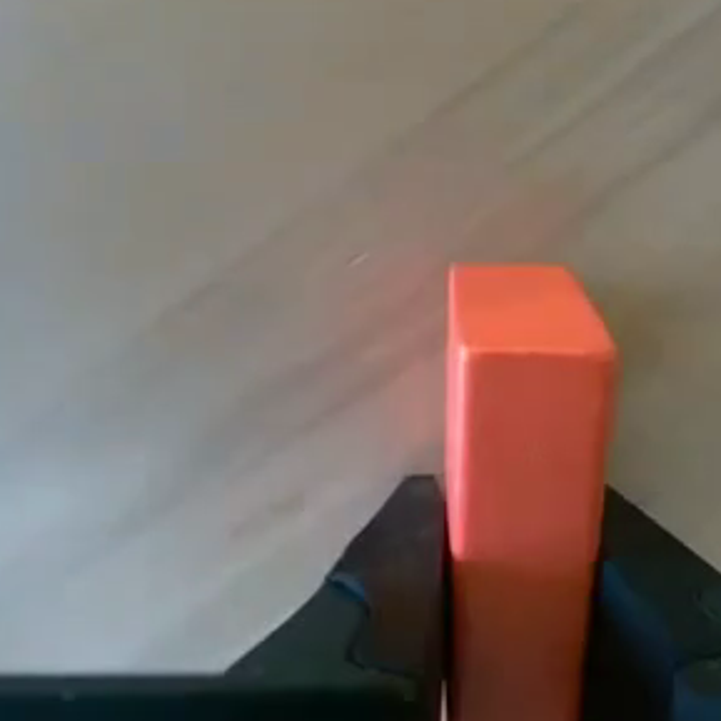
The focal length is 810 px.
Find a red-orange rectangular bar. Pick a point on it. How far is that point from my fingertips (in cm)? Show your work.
Where the fingertips would meet: at (504, 520), depth ~ 11.0 cm
Red-orange rectangular bar: at (522, 462), depth ~ 7.4 cm
Forward = object depth - fingertip depth = 7.4 - 11.0 = -3.6 cm
Right of the fingertips ~ -0.2 cm
Down from the fingertips ~ -1.1 cm
Straight-line distance = sqrt(forward**2 + right**2 + down**2) = sqrt((-3.6)**2 + (-0.2)**2 + (-1.1)**2) = 3.8 cm
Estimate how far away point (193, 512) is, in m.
0.113
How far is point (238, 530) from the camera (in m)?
0.114
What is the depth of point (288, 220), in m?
0.099
